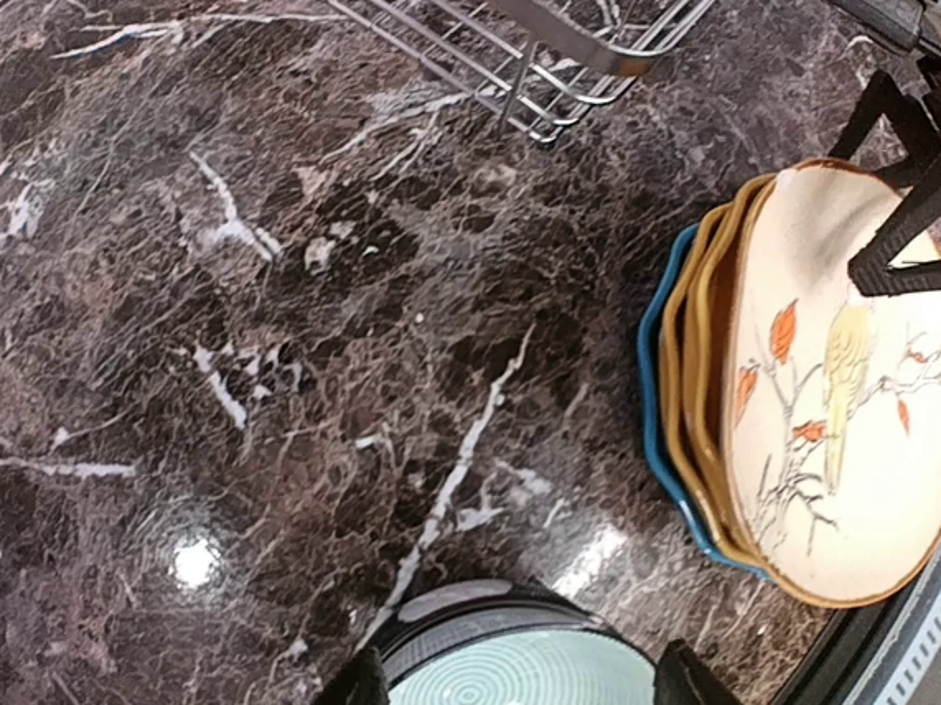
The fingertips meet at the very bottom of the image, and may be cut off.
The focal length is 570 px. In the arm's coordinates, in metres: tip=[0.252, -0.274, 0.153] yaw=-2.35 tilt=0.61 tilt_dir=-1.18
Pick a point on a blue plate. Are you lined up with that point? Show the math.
Blue plate: at (658, 457)
Where the gripper would land, going straight down: (434, 547)
Gap right in the image ≈ 0.090 m
Gap up in the image ≈ 0.037 m
Image right, in the arm's axes = (cos(yaw), sin(yaw)) = (cos(-2.35), sin(-2.35)) = (-0.703, -0.711)
Image up, in the arm's axes = (-sin(yaw), cos(yaw)) = (0.711, -0.703)
Move = gap right · image right + gap up · image up = 0.090 · (-0.703, -0.711) + 0.037 · (0.711, -0.703) = (-0.037, -0.090) m
New position = tip + move = (0.252, -0.274) + (-0.037, -0.090) = (0.215, -0.364) m
Distance to move = √((-0.037)² + (-0.090)²) = 0.097 m
Lined up (within 0.02 m)? 0.097 ≥ 0.02, so no
